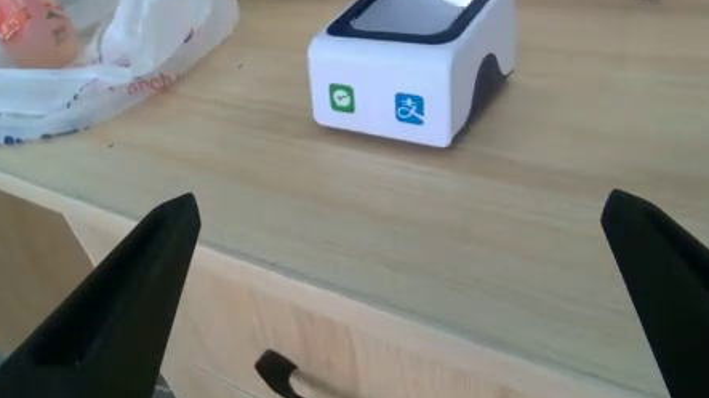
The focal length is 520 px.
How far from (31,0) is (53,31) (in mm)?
28

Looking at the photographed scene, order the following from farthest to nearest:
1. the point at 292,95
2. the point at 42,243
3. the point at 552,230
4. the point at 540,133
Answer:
the point at 42,243 > the point at 292,95 > the point at 540,133 > the point at 552,230

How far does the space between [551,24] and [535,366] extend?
0.316m

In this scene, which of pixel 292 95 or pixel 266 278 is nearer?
pixel 266 278

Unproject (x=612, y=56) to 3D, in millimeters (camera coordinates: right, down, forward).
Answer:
(172, -95, 349)

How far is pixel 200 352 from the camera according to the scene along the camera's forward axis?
0.344 meters

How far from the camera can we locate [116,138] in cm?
35.8

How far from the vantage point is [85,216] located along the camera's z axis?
30.8cm

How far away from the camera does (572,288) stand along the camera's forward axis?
19.7 cm

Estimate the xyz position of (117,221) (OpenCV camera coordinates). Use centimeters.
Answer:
(-13.0, 1.3, 28.9)

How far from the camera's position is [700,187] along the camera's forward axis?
23.3 cm

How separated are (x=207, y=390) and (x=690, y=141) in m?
0.357

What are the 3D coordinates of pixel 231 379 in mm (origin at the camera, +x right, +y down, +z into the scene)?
(-83, 122, 347)

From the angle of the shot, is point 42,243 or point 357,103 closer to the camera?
point 357,103

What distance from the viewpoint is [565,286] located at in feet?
0.649

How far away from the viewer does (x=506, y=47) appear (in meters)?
0.322

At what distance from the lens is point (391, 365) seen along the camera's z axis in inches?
8.82

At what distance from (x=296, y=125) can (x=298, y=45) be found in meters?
0.140

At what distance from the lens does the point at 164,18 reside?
393mm

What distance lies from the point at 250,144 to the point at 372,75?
0.294 ft

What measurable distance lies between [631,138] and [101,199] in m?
0.292

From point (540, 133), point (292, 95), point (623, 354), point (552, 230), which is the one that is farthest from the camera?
point (292, 95)
